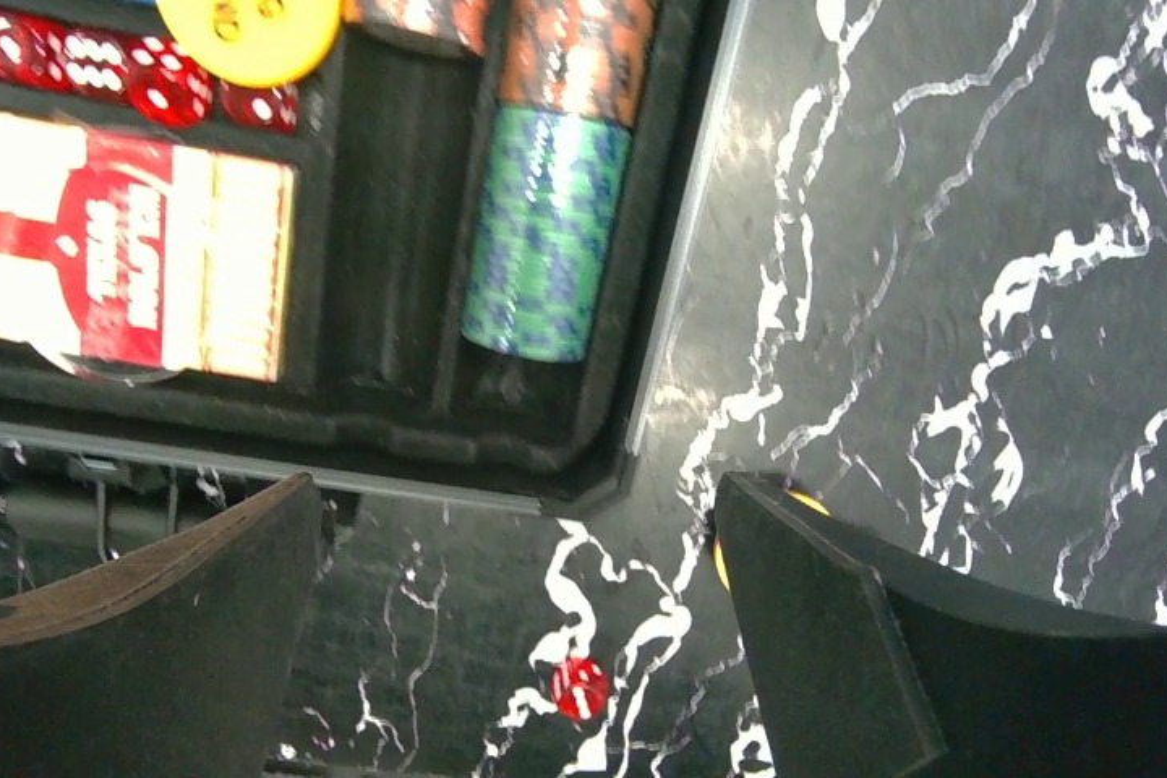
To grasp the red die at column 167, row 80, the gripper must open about 2.2 centimeters.
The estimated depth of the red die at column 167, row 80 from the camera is 20.0 centimeters.
